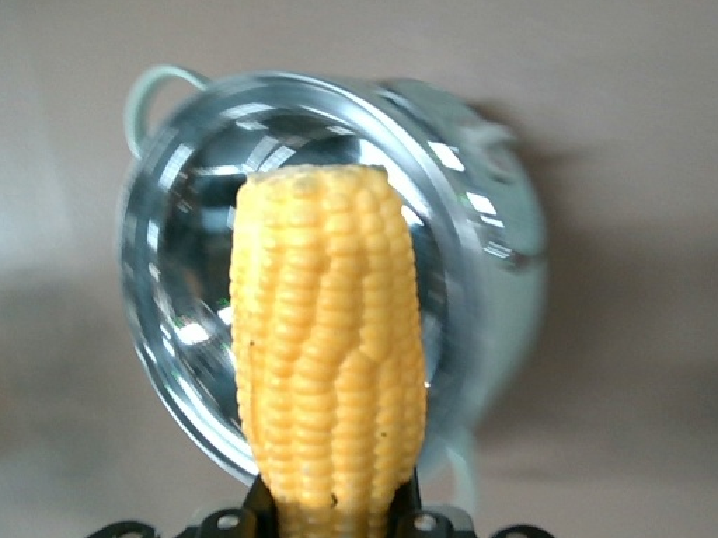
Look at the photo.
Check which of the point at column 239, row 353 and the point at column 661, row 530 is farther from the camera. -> point at column 661, row 530
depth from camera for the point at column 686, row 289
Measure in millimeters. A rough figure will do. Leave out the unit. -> 314
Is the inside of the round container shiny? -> Yes, it's shiny.
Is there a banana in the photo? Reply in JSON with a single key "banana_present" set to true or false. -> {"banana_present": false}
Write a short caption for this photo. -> Gripper holding corn above a metal pot
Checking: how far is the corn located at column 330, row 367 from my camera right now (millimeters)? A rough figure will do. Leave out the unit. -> 114
